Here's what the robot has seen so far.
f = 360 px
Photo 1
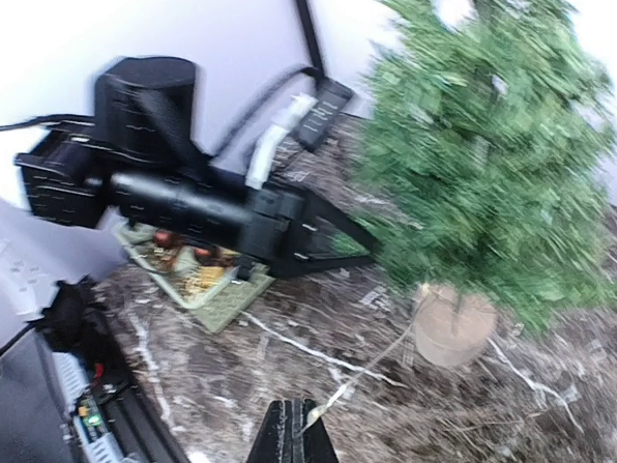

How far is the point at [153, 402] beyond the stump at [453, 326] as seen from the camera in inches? 2.2 in
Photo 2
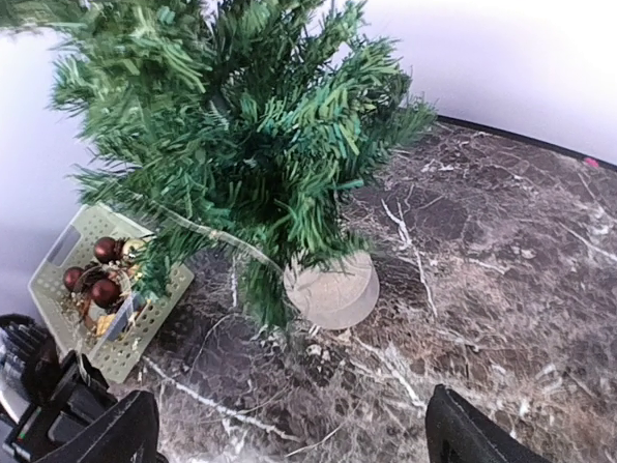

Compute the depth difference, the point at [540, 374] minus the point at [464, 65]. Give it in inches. -6.0 in
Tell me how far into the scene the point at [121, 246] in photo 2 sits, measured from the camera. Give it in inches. 20.9 in
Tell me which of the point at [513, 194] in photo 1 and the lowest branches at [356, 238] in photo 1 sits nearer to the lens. the point at [513, 194] in photo 1
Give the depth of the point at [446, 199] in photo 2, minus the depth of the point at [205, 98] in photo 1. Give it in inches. -10.5 in
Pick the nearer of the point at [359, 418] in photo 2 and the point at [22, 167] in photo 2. the point at [359, 418] in photo 2
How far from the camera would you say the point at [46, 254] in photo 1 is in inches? 22.0 in
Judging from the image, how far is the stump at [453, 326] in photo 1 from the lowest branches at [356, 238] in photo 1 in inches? 7.3 in
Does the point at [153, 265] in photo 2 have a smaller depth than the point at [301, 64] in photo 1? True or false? true
